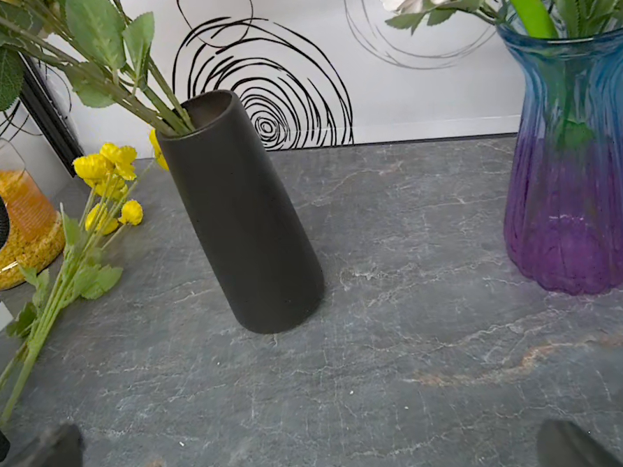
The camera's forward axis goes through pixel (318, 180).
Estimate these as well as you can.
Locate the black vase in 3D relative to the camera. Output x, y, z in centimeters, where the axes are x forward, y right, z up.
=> [38.1, -5.9, -2.3]
